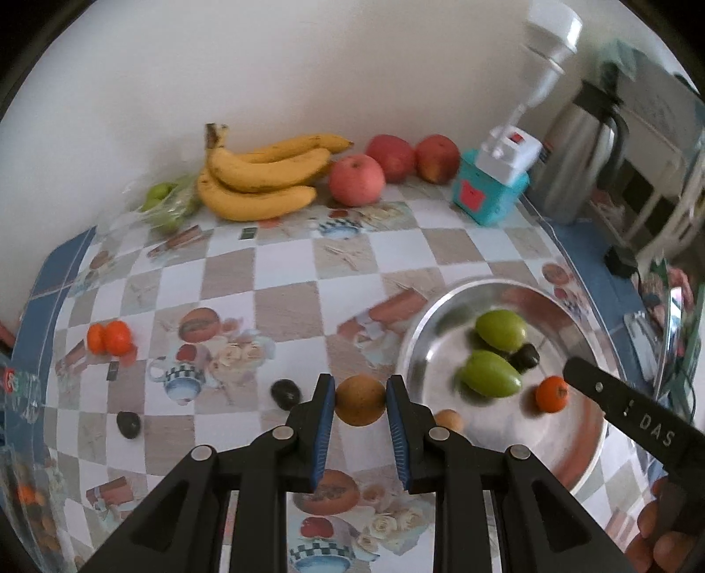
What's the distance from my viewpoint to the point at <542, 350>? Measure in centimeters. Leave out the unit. 24.0
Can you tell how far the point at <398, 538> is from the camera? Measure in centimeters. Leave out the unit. 15.6
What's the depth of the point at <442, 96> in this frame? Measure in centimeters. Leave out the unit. 32.7
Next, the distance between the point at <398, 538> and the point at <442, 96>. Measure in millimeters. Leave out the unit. 569
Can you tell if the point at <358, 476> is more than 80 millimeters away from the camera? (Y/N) Y.
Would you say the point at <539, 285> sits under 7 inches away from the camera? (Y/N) N.
